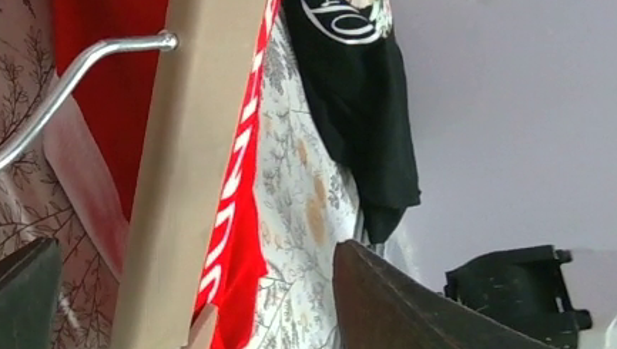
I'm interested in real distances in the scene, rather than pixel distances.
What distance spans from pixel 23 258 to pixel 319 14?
43.6cm

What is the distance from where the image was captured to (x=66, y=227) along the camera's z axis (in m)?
0.199

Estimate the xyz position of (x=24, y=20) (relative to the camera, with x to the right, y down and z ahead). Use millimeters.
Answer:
(-100, -55, 204)

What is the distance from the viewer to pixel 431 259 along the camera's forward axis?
0.839 meters

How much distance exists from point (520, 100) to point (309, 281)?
1.370 feet

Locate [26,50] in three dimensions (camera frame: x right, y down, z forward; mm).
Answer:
(-99, -44, 201)

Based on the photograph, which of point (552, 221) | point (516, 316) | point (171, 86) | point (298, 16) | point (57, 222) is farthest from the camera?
point (552, 221)

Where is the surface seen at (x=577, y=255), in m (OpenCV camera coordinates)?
(0.183, 0.056, 0.458)

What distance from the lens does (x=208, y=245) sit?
159mm

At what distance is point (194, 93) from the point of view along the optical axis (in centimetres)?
13.2

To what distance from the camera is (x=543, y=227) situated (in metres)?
0.800

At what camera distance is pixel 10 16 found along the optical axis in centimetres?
19.8

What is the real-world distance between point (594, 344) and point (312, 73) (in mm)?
288

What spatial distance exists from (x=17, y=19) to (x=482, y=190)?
2.194 ft

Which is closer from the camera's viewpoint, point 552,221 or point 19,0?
point 19,0

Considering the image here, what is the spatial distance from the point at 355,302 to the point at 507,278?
35.0 centimetres

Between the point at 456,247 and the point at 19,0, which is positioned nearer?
the point at 19,0

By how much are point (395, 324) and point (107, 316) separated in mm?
137

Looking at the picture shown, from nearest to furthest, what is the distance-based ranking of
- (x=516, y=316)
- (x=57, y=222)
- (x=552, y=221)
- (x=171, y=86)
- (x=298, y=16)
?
(x=171, y=86) < (x=57, y=222) < (x=516, y=316) < (x=298, y=16) < (x=552, y=221)

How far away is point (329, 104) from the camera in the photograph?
0.551 meters

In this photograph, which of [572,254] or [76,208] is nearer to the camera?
[76,208]

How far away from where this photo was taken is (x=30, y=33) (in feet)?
0.676

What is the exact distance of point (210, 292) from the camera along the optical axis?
17.2 centimetres
